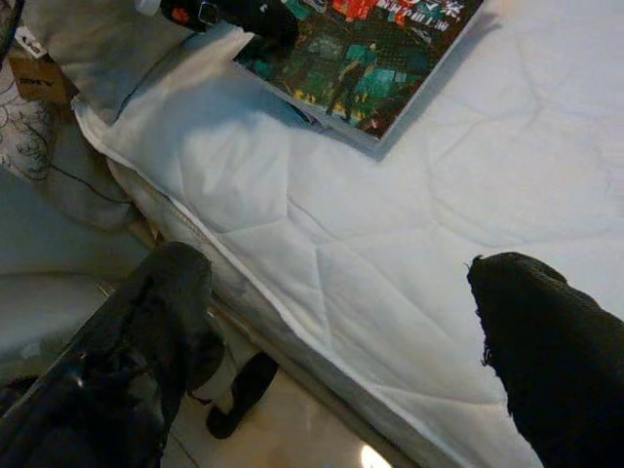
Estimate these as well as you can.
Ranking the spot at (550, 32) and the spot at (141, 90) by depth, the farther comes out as the spot at (141, 90).
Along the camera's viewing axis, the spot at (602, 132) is 277 mm out.
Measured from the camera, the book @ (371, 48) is 310 mm away.
